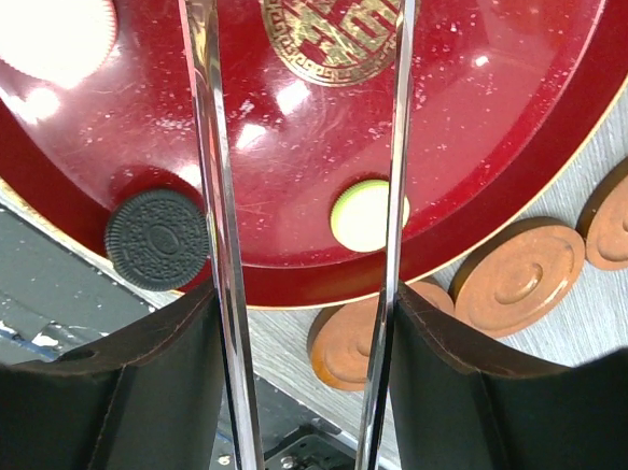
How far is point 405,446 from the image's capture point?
10.8cm

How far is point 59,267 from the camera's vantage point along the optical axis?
0.208 meters

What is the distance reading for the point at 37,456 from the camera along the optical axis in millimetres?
50

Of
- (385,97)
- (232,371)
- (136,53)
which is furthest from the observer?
(385,97)

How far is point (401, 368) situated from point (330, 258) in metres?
0.141

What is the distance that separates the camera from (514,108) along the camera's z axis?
229 millimetres

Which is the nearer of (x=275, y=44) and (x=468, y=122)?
(x=275, y=44)

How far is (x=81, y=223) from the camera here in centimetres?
17.8

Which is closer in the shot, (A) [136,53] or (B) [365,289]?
(A) [136,53]

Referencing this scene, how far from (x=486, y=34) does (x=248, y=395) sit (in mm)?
191

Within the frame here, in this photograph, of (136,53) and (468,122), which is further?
(468,122)

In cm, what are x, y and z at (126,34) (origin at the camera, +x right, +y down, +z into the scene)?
(-7.1, -7.6, 15.8)

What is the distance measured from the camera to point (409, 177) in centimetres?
23.4

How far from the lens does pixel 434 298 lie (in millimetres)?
288

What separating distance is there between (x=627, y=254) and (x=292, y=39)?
1.032 ft

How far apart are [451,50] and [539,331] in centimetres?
28.2

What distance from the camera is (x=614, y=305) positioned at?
0.387 metres

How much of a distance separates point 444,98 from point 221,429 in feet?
0.907

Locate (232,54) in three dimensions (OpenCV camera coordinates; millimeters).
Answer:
(-34, -75, 173)

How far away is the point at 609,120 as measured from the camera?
25.9 cm

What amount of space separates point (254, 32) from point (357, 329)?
196 millimetres

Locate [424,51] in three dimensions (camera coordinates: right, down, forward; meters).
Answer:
(0.052, -0.086, 0.195)

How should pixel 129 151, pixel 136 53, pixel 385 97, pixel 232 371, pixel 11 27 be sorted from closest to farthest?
pixel 232 371 < pixel 11 27 < pixel 136 53 < pixel 129 151 < pixel 385 97
